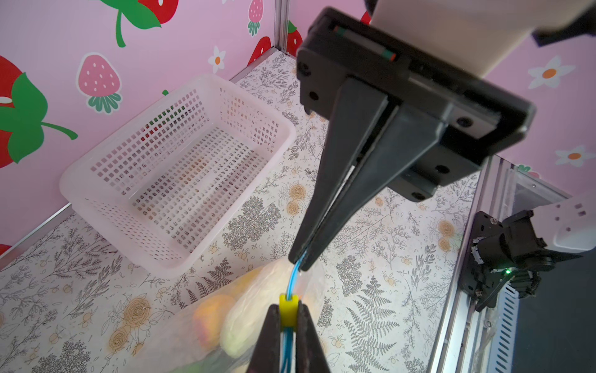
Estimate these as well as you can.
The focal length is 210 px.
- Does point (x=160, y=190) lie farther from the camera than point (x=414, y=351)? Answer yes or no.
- yes
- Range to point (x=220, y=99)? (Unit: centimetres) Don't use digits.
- forty-nine centimetres
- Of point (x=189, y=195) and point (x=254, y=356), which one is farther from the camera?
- point (x=189, y=195)
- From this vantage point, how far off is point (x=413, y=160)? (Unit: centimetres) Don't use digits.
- eight centimetres
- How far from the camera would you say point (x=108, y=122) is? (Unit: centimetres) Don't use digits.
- forty-three centimetres
